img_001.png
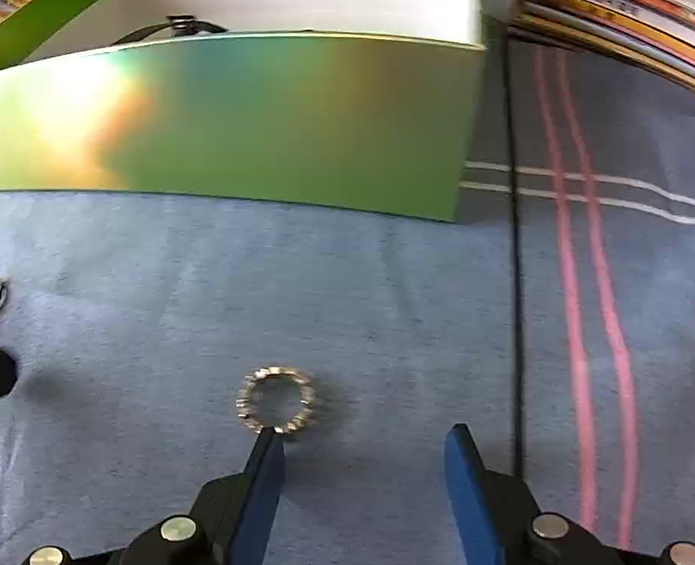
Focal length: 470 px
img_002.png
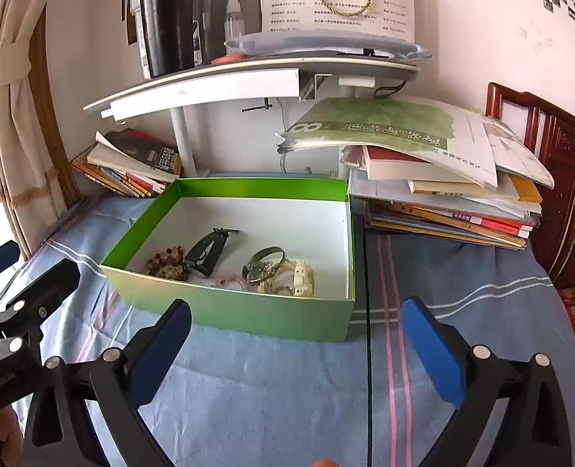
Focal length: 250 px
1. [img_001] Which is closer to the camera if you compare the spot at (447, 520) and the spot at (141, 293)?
spot at (447, 520)
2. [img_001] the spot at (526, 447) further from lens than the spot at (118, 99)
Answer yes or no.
no
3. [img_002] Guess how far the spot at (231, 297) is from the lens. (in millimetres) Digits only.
209
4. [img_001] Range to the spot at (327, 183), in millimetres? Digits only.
169
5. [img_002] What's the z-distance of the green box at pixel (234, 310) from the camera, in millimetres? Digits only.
222
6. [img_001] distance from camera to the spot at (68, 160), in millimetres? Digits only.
180
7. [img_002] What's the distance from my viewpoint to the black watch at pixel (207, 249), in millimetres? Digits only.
319
